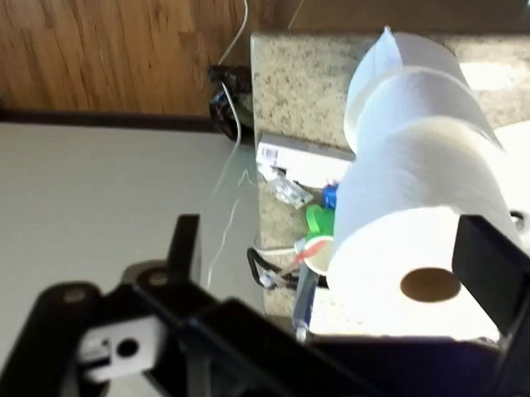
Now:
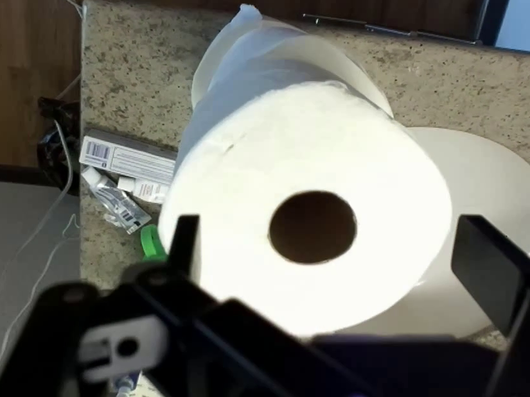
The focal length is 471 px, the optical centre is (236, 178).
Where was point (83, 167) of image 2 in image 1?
[258, 163]
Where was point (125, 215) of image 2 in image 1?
[292, 195]
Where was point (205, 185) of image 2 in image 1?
[355, 259]
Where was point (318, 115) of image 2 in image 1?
[429, 226]
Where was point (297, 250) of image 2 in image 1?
[419, 292]
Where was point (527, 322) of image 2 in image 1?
on the gripper
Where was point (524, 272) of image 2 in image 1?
on the gripper
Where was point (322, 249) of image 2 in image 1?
[437, 293]
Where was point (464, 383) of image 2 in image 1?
on the gripper
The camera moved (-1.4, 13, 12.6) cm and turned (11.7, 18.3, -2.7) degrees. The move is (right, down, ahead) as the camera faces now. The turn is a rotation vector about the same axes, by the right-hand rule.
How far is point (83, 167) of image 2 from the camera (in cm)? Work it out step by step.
Same point in image 1: (258, 163)
Lens distortion: small
With the camera's turn undone = (258, 163) rotated by (-11.7, -18.3, 2.7) degrees = (101, 259)
Disparity in y = 259 - 167 = 92 px
Pixels from centre = 259 - 178 = 81 px
Depth = (focal length * move down - pixels from centre * move ahead) / disparity = (471 * 13 - 81 * 12.6) / 92 = (6123 - 1020.6) / 92 = 5102.4 / 92 = 55.5 cm
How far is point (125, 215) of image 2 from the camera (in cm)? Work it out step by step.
Same point in image 1: (292, 195)
Lens distortion: small
With the camera's turn undone = (292, 195) rotated by (-11.7, -18.3, 2.7) degrees = (136, 294)
Disparity in y = 294 - 215 = 79 px
Pixels from centre = 294 - 178 = 116 px
Depth = (focal length * move down - pixels from centre * move ahead) / disparity = (471 * 13 - 116 * 12.6) / 79 = (6123 - 1461.6) / 79 = 4661.4 / 79 = 59.0 cm
